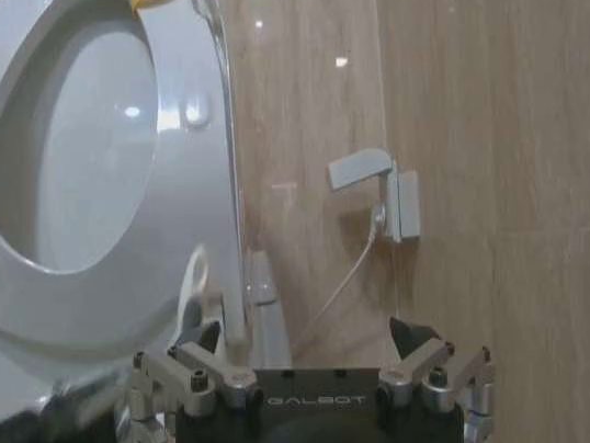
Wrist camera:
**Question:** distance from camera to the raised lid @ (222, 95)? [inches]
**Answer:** 16.1 in

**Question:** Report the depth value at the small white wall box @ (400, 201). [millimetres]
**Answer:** 643 mm

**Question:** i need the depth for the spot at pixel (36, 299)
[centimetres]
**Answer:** 38.9 cm

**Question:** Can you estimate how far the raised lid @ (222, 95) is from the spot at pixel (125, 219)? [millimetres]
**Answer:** 171 mm

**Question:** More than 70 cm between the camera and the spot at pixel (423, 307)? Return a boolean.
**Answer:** false

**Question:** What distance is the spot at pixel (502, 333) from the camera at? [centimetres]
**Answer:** 39.4 cm

